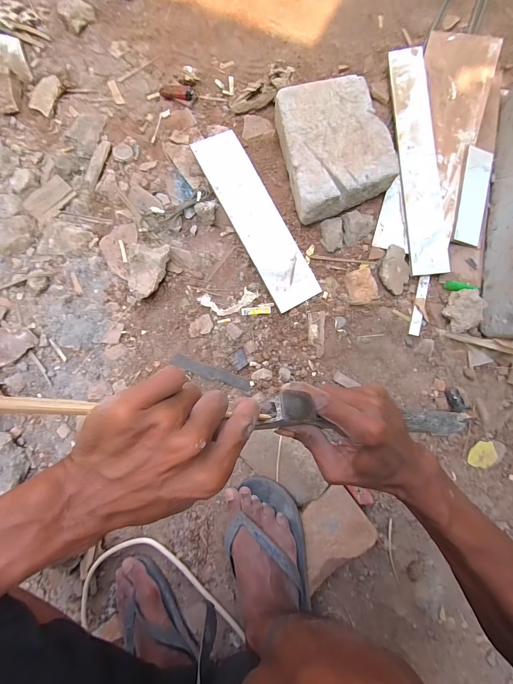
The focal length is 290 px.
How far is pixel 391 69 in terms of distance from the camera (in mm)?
626

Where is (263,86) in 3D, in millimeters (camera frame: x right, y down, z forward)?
(16, -551, 628)

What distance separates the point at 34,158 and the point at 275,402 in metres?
0.830

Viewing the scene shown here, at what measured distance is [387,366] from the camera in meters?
0.584

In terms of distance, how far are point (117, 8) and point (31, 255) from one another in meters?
0.633

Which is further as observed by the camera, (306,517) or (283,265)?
(283,265)

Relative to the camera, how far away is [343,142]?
22.09 inches

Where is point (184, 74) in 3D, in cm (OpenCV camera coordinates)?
(-16.7, -62.1, 67.6)

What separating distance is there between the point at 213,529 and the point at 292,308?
1.430 feet

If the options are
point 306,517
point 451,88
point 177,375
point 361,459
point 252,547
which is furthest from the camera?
point 451,88

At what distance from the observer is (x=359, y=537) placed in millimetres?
466

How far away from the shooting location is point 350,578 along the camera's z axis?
1.597 ft

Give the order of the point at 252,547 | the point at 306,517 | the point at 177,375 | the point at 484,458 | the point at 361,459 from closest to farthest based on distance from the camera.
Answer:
the point at 177,375
the point at 361,459
the point at 252,547
the point at 306,517
the point at 484,458

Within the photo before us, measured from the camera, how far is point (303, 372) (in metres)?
0.574

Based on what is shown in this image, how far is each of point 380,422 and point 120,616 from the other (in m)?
0.599

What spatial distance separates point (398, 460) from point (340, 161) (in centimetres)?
54.2

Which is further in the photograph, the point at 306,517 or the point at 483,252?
the point at 483,252

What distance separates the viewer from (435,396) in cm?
55.3

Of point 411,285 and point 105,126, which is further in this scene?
point 105,126

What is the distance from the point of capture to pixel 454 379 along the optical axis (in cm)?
56.5

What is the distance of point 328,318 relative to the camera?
0.577 metres

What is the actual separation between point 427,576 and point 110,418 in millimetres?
615

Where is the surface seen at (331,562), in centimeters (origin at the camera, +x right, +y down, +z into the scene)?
(12.1, 35.8, 47.1)
